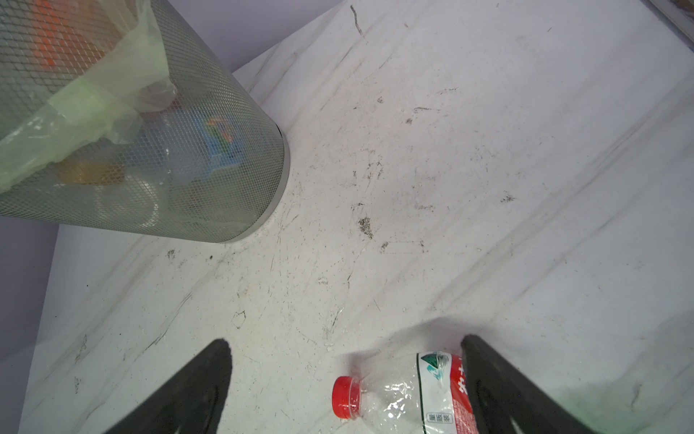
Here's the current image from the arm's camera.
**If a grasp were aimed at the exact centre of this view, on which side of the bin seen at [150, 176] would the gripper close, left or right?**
Right.

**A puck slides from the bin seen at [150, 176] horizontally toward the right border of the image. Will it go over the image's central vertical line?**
Yes.

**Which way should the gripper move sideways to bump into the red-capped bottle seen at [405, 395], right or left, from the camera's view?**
Right.

